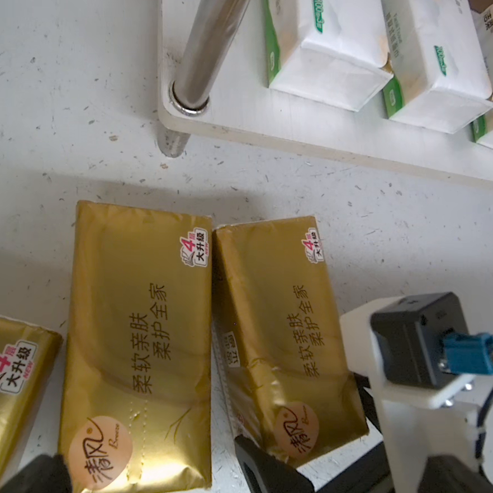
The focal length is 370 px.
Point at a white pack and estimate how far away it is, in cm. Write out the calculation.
Pixel: (324, 31)
Endpoints: (264, 23), (382, 14)
Span in pixels = √((382 − 264)² + (23 − 14)²) = 118 px
Physical span ≈ 9.1 cm
Depth = focal length × physical span ÷ span in pixels = 370 × 9.1 ÷ 118 = 28.5 cm
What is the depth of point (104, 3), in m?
0.34
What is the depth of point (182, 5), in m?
0.29
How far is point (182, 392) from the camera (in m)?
0.21
